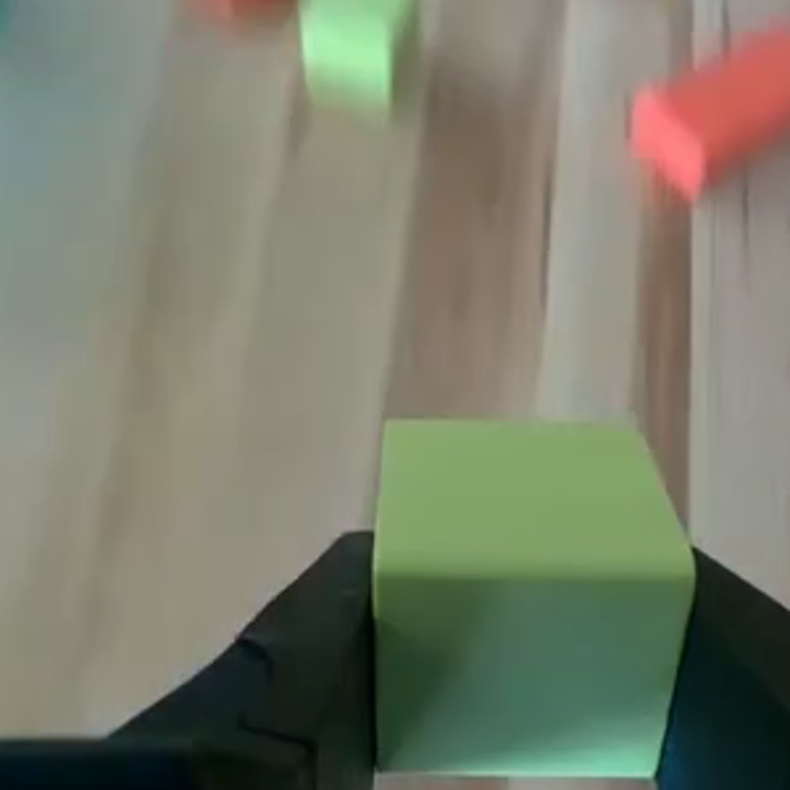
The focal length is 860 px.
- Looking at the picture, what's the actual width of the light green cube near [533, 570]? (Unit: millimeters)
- Something like 31 mm.
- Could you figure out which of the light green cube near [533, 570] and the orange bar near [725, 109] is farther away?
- The orange bar lies farther out.
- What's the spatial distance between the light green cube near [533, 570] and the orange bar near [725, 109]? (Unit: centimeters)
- Around 22.9 cm, point to point.
